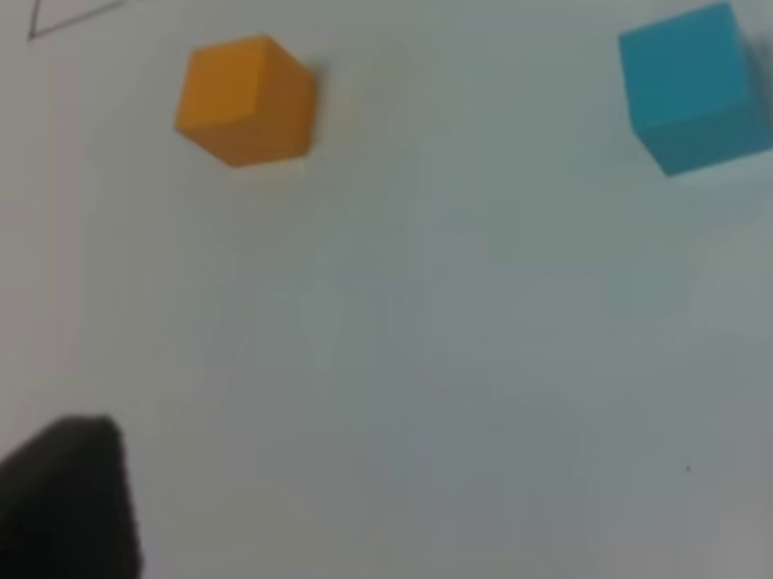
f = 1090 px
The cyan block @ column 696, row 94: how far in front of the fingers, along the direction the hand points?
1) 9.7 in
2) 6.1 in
1
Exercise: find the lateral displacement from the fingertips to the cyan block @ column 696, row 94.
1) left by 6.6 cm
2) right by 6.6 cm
2
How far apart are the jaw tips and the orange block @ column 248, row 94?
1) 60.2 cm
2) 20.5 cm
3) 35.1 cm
3
